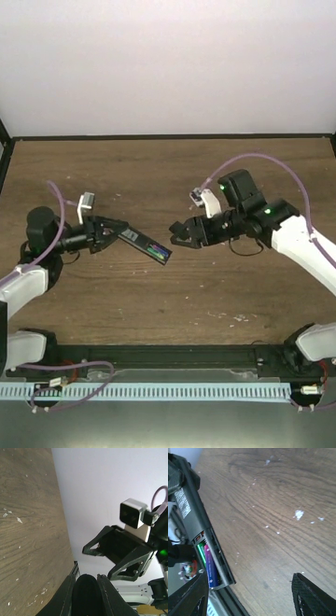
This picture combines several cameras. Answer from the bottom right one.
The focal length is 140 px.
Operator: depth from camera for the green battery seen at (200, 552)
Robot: 14.6 cm
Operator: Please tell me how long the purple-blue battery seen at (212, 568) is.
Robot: 4.1 cm
